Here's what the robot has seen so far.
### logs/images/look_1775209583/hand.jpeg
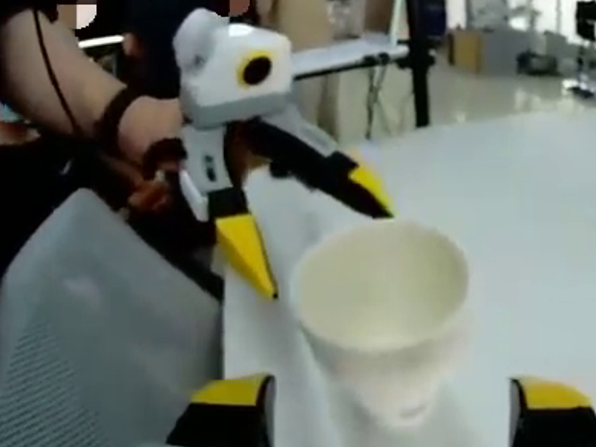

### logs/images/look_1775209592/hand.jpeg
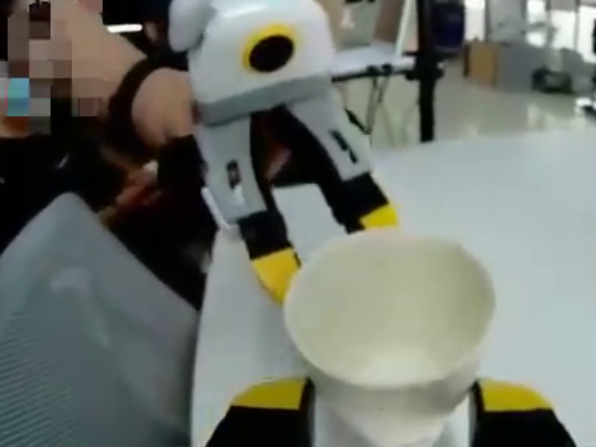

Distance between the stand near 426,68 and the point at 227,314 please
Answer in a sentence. The Euclidean distance from the stand near 426,68 to the point at 227,314 measures 57.0 cm.
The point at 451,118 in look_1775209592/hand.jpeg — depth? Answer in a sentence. From the look of it, the point at 451,118 in look_1775209592/hand.jpeg is 309.4 cm from the camera.
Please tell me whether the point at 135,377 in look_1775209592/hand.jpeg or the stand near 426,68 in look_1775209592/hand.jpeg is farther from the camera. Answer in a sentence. Out of the point at 135,377 in look_1775209592/hand.jpeg and the stand near 426,68 in look_1775209592/hand.jpeg, the one further from the camera is the stand near 426,68 in look_1775209592/hand.jpeg.
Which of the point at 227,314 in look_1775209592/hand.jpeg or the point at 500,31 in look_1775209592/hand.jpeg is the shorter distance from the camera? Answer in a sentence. Between the point at 227,314 in look_1775209592/hand.jpeg and the point at 500,31 in look_1775209592/hand.jpeg, the one closer to the camera is the point at 227,314 in look_1775209592/hand.jpeg.
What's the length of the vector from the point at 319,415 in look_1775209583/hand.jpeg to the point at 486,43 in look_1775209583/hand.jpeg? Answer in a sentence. The direct distance between the point at 319,415 in look_1775209583/hand.jpeg and the point at 486,43 in look_1775209583/hand.jpeg works out to 523.5 cm.
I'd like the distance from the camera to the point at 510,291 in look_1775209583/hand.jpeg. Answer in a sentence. The distance from the camera to the point at 510,291 in look_1775209583/hand.jpeg is 21.5 cm.
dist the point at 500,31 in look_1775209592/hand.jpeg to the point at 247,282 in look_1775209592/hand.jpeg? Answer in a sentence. The point at 247,282 in look_1775209592/hand.jpeg lies at a distance from the point at 500,31 in look_1775209592/hand.jpeg of about 554.7 cm.
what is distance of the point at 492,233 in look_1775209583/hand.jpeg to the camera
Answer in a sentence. From where the picture was taken, the point at 492,233 in look_1775209583/hand.jpeg is about 27.7 cm away.
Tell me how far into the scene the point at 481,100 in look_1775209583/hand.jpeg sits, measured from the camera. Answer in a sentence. The point at 481,100 in look_1775209583/hand.jpeg is at a depth of 314.7 cm.
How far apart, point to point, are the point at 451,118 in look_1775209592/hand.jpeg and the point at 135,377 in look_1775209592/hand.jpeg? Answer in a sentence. Measured point to point, the point at 451,118 in look_1775209592/hand.jpeg and the point at 135,377 in look_1775209592/hand.jpeg are 359.6 cm apart.
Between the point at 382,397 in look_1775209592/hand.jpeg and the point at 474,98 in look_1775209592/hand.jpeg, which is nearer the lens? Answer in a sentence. Measured from the camera, the closer of the point at 474,98 in look_1775209592/hand.jpeg and the point at 382,397 in look_1775209592/hand.jpeg is the point at 382,397 in look_1775209592/hand.jpeg.
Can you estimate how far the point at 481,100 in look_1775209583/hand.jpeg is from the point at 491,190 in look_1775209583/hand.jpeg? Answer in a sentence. Measured point to point, the point at 491,190 in look_1775209583/hand.jpeg and the point at 481,100 in look_1775209583/hand.jpeg are 364.5 cm apart.
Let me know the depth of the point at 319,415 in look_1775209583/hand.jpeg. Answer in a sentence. The z-distance from the camera to the point at 319,415 in look_1775209583/hand.jpeg is 18.4 cm.
